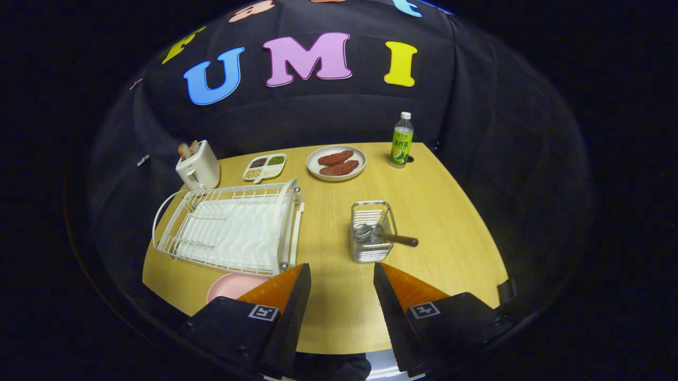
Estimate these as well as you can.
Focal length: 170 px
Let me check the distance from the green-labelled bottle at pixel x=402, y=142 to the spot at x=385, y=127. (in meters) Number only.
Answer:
0.341
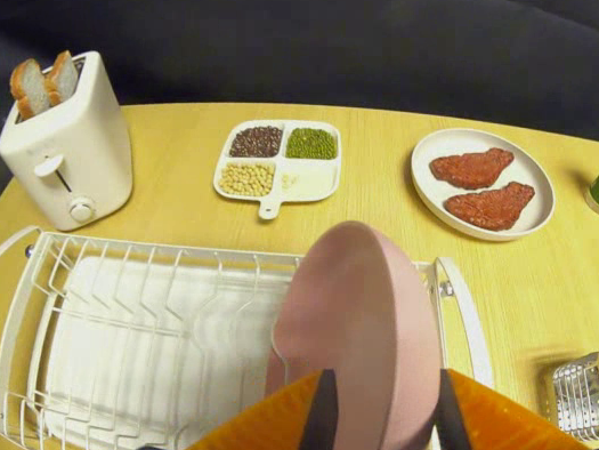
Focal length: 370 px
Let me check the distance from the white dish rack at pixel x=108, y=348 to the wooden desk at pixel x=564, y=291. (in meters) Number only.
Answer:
0.493
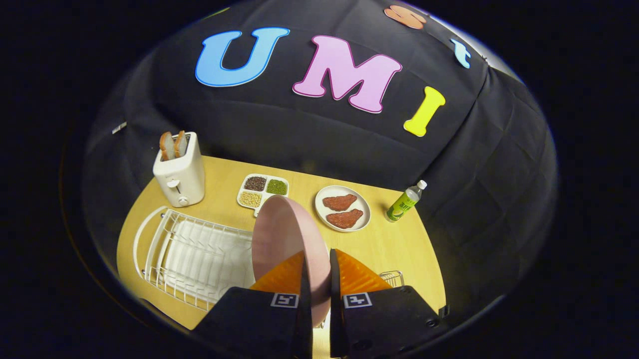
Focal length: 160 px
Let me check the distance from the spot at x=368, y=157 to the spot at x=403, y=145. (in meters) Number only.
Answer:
0.196
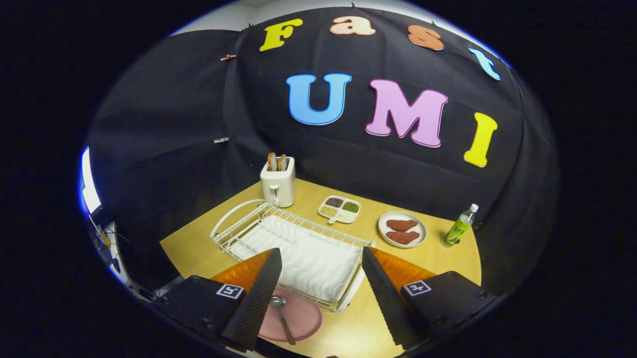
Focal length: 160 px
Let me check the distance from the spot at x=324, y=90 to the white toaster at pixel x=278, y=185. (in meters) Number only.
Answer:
0.526
